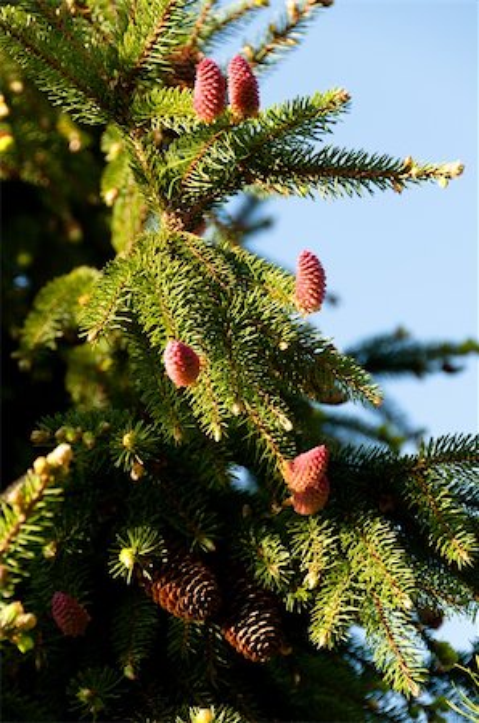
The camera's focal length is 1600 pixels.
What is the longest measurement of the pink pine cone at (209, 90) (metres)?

The longest measurement of the pink pine cone at (209, 90) is around 0.05 m.

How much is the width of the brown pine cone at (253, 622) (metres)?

A grasp on the brown pine cone at (253, 622) requires a jaw opening of about 0.04 m.

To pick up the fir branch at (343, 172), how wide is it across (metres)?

A grasp on the fir branch at (343, 172) requires a jaw opening of about 0.04 m.

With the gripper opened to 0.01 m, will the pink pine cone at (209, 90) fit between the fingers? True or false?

false

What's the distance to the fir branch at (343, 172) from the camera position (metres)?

The z-distance from the camera to the fir branch at (343, 172) is 1.23 m.

